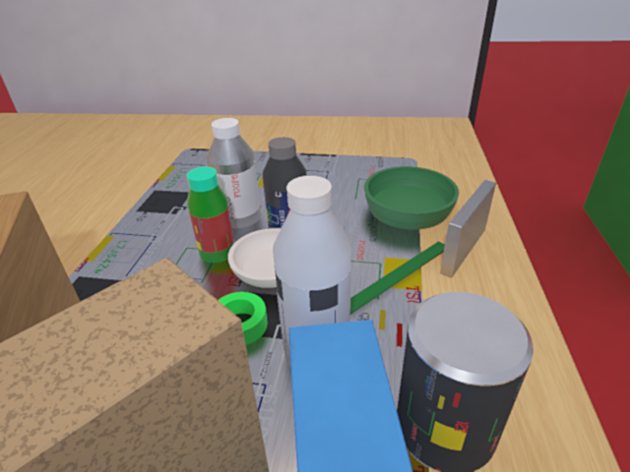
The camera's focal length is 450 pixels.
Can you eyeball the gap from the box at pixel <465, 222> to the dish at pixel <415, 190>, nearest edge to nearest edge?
Approximately 3 centimetres.

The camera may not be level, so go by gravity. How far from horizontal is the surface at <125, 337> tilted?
Approximately 0 degrees.

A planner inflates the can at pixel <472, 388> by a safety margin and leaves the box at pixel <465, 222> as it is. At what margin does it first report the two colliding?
Approximately 14 centimetres.

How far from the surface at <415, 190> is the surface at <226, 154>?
Approximately 26 centimetres.

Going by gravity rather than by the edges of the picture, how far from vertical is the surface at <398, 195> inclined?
Approximately 90 degrees.

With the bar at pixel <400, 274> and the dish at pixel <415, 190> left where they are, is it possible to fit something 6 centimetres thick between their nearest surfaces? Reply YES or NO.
NO.

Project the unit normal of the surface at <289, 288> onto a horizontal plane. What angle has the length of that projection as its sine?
Approximately 90 degrees.

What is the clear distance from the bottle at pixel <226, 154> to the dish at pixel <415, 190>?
Approximately 13 centimetres.

